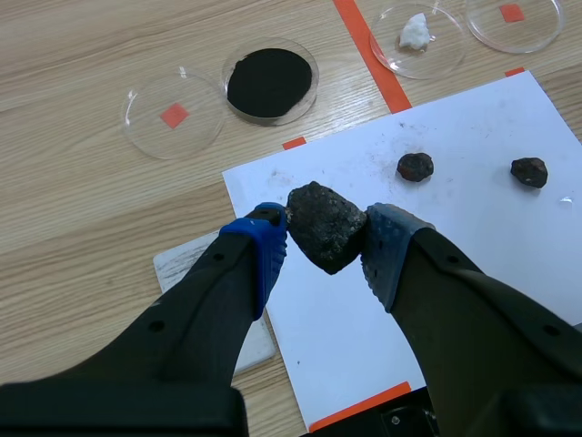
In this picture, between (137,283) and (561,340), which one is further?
(137,283)

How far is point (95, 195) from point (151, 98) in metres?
0.10

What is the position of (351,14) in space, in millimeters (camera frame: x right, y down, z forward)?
(58, -212, 356)

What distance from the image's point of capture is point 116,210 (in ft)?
0.97

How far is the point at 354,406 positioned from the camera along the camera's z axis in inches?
9.67

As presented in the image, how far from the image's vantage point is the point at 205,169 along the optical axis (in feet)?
1.00

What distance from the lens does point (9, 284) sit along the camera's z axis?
27.9cm

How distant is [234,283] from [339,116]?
0.25 metres

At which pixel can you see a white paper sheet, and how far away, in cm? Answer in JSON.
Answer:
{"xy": [472, 118], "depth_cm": 31.5}

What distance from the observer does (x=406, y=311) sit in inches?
4.71

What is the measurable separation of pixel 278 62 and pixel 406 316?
0.29 meters

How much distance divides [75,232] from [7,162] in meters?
0.10

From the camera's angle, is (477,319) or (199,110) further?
(199,110)

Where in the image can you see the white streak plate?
(185, 263)

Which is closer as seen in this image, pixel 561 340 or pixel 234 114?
pixel 561 340

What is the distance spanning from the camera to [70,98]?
332 millimetres

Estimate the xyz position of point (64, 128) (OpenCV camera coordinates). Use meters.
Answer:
(-0.209, -0.088, 0.322)

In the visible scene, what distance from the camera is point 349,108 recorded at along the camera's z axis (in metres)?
0.32

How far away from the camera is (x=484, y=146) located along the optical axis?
1.006ft
